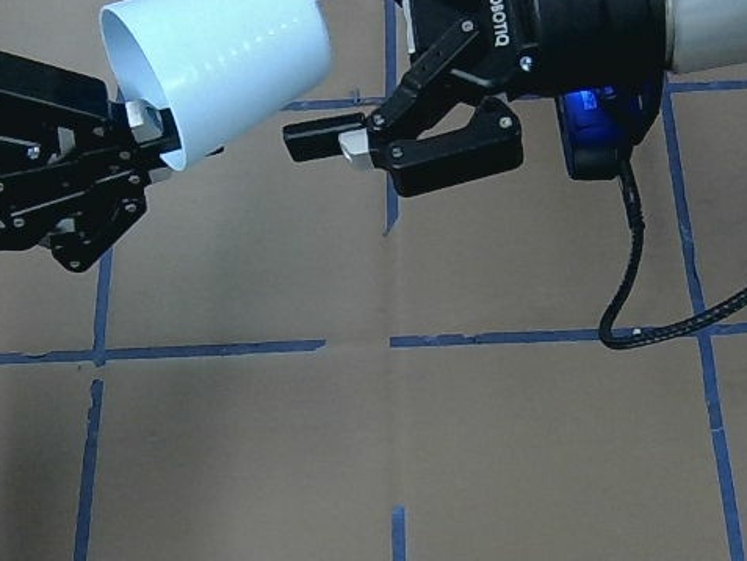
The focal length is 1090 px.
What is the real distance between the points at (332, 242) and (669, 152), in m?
0.301
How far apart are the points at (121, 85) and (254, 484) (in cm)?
39.6
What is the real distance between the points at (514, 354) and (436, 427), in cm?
8.7
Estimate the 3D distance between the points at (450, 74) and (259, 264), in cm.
45.7
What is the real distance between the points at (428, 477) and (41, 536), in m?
0.298
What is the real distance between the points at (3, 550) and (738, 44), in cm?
63.1
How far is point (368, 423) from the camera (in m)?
0.859
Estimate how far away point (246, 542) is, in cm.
82.5
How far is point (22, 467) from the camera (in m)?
0.860
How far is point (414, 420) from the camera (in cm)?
85.5
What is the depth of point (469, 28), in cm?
47.8
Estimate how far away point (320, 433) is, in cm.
85.9
